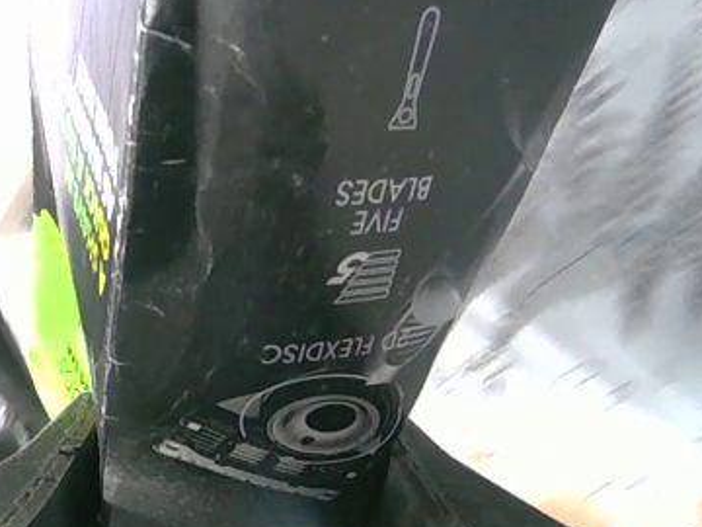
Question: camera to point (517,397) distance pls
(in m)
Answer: 0.242 m.

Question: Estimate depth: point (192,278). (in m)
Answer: 0.082 m.

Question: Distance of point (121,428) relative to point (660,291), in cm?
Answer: 15.8 cm.

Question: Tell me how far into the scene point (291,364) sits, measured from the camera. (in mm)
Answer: 94 mm.

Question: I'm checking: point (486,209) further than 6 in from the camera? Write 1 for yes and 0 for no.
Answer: 0

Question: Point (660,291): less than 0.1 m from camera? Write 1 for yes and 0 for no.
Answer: 0

